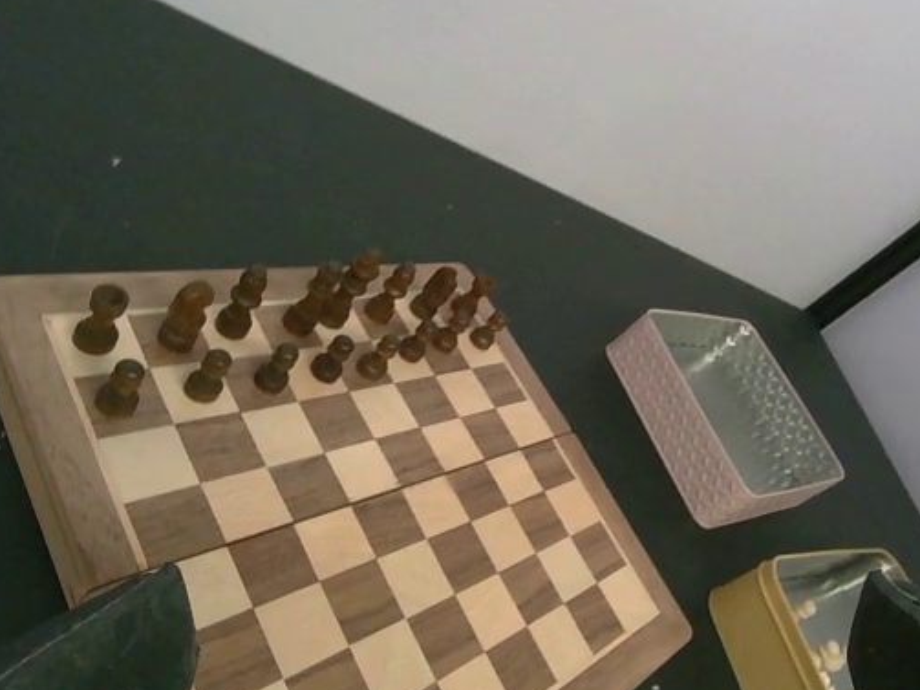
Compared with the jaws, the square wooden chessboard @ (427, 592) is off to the left.
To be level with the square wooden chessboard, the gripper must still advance 18 centimeters.
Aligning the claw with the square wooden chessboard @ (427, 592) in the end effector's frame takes 5 centimeters left and 17 centimeters down.
